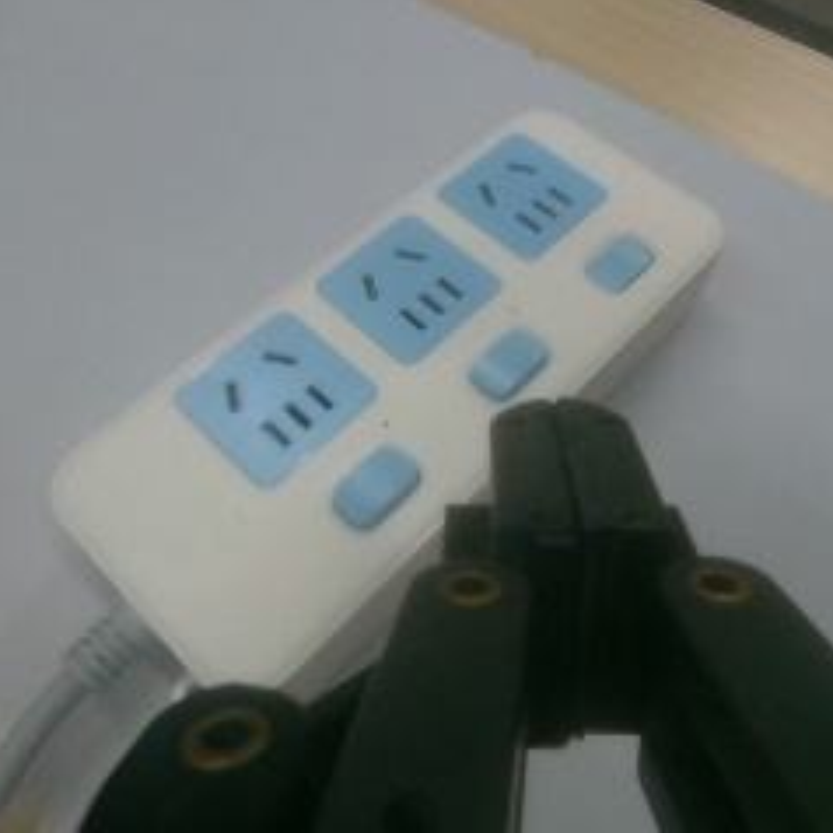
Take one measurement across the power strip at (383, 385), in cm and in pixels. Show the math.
Actual size ≈ 16.5 cm
Opposite edges: (147, 622), (617, 152)
Size in pixels = sqrt((617 - 147)^2 + (622 - 152)^2) = 665 px
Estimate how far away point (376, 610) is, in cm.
16.3
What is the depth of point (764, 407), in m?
0.210
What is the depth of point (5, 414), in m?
0.200
